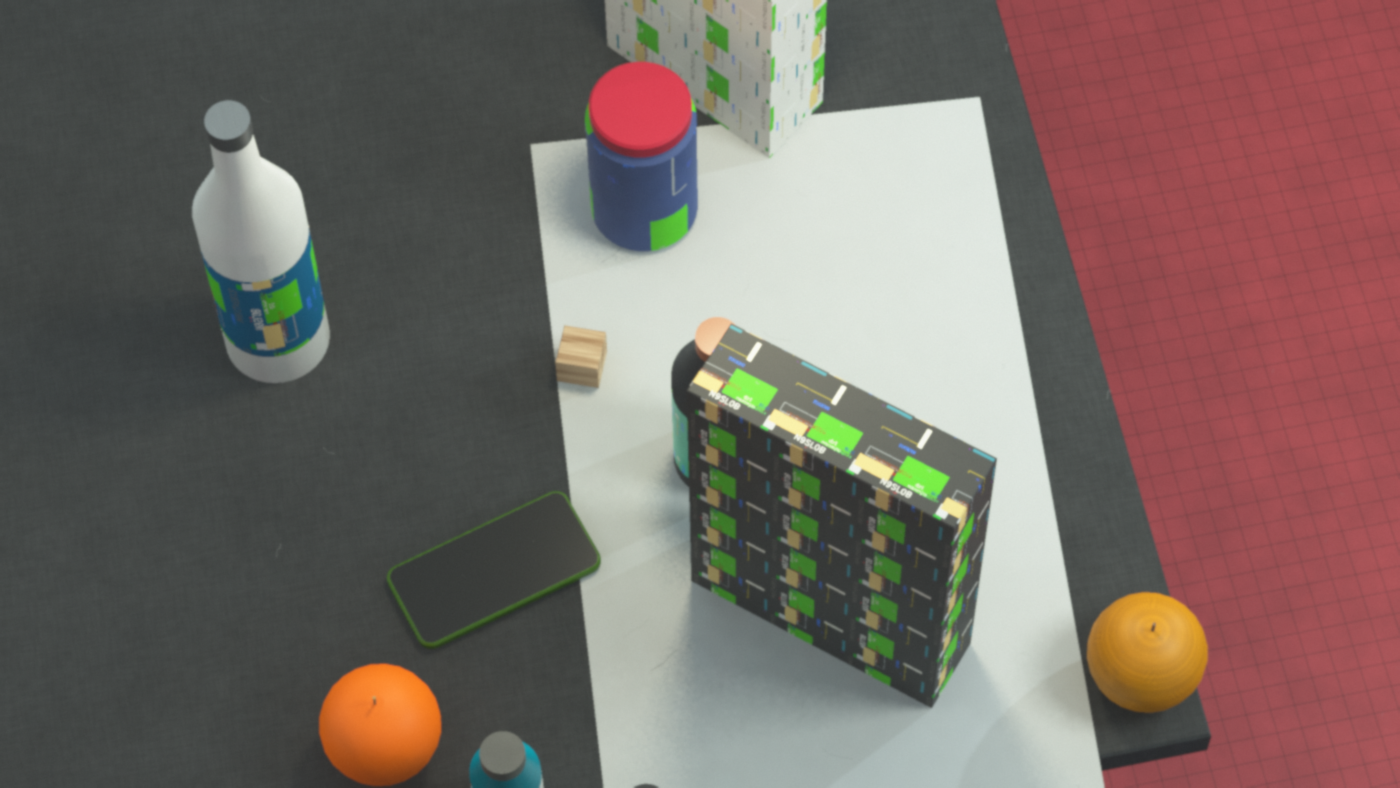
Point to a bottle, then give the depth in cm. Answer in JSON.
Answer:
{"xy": [258, 255], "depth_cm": 250.7}

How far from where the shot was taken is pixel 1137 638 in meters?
2.491

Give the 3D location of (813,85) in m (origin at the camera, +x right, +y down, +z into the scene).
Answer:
(0.084, -0.229, 2.736)

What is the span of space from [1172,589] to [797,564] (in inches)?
41.91

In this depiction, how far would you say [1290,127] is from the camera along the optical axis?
12.114 ft

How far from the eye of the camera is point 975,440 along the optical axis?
2.644 m

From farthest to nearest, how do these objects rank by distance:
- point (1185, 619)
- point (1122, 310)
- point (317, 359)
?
1. point (1122, 310)
2. point (317, 359)
3. point (1185, 619)

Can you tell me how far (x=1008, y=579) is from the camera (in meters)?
2.593

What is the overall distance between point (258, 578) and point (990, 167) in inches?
24.62

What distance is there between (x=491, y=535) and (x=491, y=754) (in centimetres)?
22.9

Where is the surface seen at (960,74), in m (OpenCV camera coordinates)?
(0.197, -0.242, 2.787)

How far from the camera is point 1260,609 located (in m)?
3.450

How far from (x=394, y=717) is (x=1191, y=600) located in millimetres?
1189

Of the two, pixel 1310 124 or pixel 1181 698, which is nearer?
pixel 1181 698

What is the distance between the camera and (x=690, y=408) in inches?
92.68

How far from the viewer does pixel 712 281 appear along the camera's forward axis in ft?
8.877

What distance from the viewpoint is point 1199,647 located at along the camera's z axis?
8.209 feet
